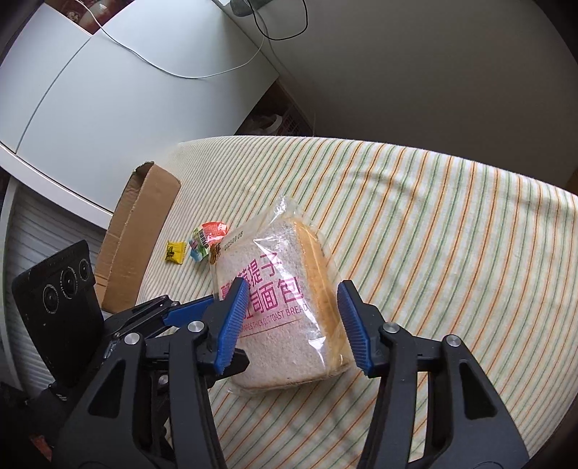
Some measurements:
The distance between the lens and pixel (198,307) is 6.2 inches.
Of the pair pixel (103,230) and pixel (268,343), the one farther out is pixel (103,230).
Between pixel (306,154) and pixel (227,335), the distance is 6.6 inches.
